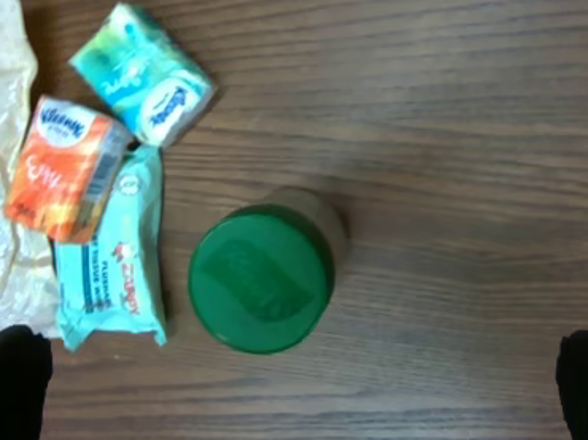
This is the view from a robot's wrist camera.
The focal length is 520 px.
If this photo were flipped left-to-right, would the green lid be to the right or left of the barcode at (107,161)?
left
After rotating the picture half a turn, is the barcode on the left or right of the green lid?
right
